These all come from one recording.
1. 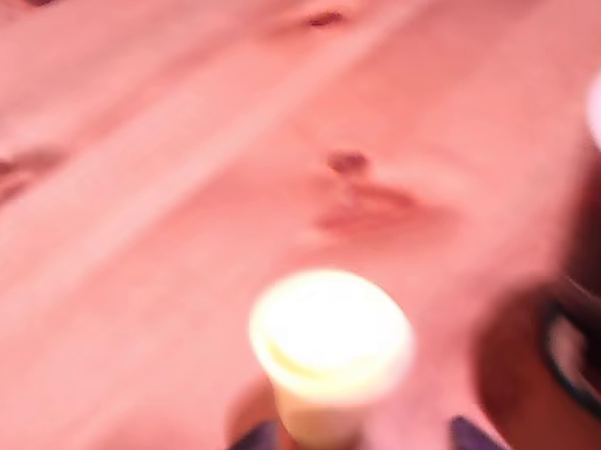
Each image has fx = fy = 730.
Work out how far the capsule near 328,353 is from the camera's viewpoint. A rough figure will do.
Looking through the camera, the capsule near 328,353 is about 158 millimeters away.
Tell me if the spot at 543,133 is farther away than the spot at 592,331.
yes
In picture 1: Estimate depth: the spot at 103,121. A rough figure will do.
The spot at 103,121 appears at a camera distance of 289 millimeters.
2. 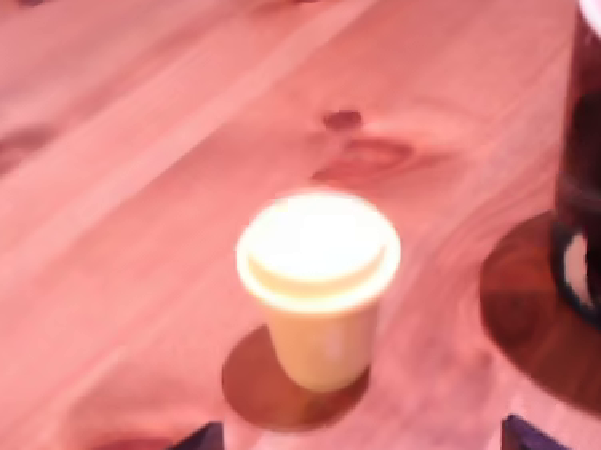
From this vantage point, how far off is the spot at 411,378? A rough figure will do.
From the viewpoint of this photo, the spot at 411,378 is 179 millimeters away.
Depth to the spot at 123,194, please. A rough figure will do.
In camera coordinates, the spot at 123,194 has a depth of 243 millimeters.
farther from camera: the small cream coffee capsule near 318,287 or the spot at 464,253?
Between the small cream coffee capsule near 318,287 and the spot at 464,253, the one lying at greater depth is the spot at 464,253.
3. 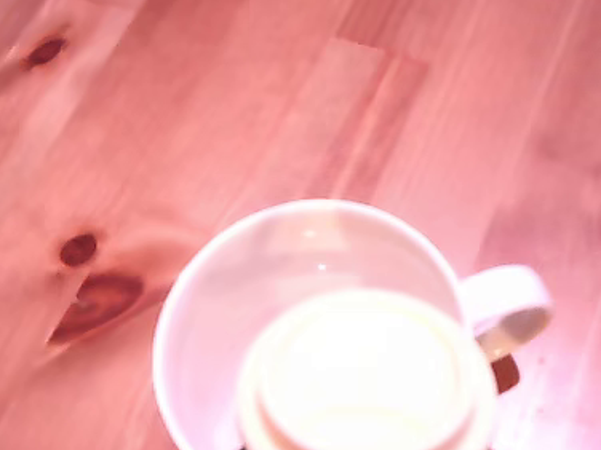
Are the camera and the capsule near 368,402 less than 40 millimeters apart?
no
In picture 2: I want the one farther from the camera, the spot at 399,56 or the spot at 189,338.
Of the spot at 399,56 and the spot at 189,338, the one with the larger depth is the spot at 399,56.
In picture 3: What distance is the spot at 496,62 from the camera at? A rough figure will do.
Measured from the camera, the spot at 496,62 is 309 millimeters away.
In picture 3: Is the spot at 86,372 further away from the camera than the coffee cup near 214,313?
yes
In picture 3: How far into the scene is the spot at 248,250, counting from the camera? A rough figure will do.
From where the picture was taken, the spot at 248,250 is about 202 millimeters away.
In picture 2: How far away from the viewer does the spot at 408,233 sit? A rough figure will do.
The depth of the spot at 408,233 is 220 millimeters.
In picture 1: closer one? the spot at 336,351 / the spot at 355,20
From the camera's viewpoint, the closer of the spot at 336,351 and the spot at 355,20 is the spot at 336,351.
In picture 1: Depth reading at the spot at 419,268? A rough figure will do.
The spot at 419,268 appears at a camera distance of 236 millimeters.
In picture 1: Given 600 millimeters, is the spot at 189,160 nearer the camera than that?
yes
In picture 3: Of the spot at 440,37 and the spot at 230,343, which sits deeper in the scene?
Seen from the camera, of the spot at 440,37 and the spot at 230,343 the further one is the spot at 440,37.
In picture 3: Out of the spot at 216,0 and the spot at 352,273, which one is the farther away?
Of the spot at 216,0 and the spot at 352,273, the one with the larger depth is the spot at 216,0.
